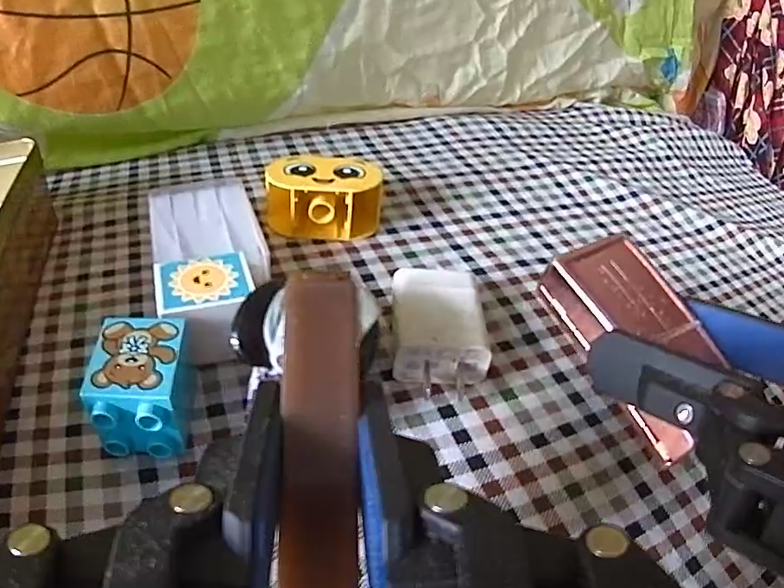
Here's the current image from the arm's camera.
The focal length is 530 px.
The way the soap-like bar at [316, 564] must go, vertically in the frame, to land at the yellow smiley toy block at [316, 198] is up.
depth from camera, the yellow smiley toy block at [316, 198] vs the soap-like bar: farther
